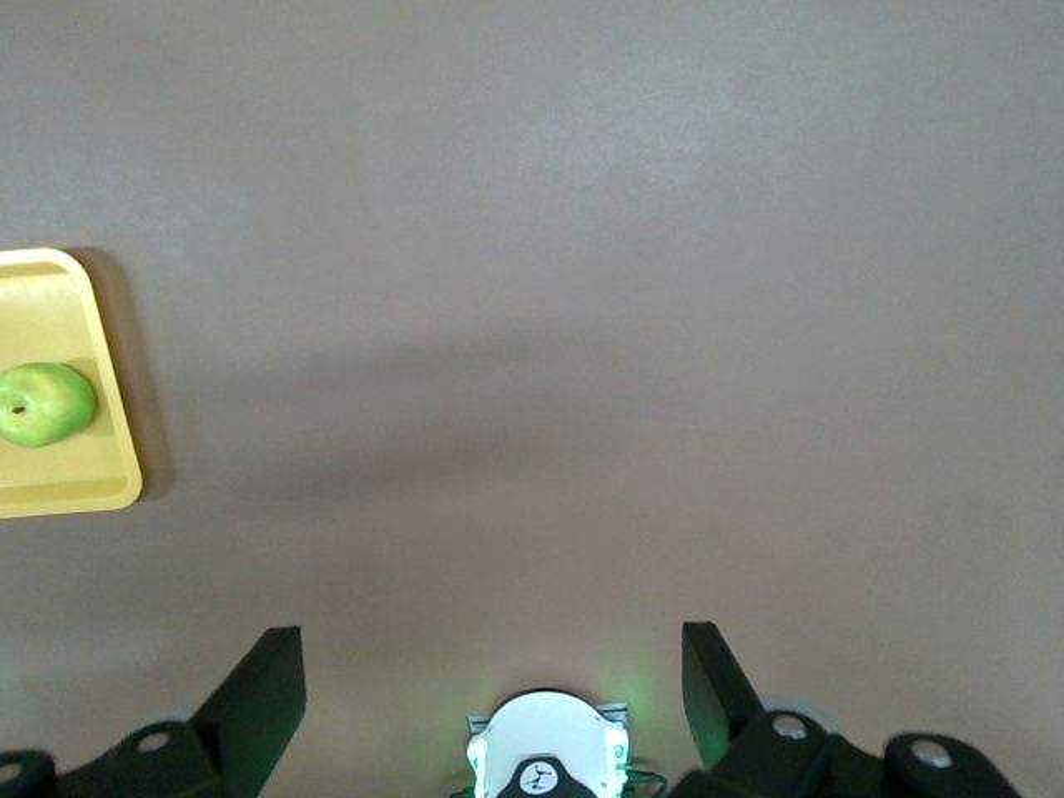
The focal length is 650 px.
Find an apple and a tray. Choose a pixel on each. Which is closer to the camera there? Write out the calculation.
Apple: at (45, 406), depth ≈ 59.0 cm
Tray: at (82, 486), depth ≈ 67.2 cm
Compare the depths: 59.0 < 67.2
Closer: apple
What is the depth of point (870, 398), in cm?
64.1
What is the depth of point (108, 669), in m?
0.747
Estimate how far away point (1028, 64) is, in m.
0.556
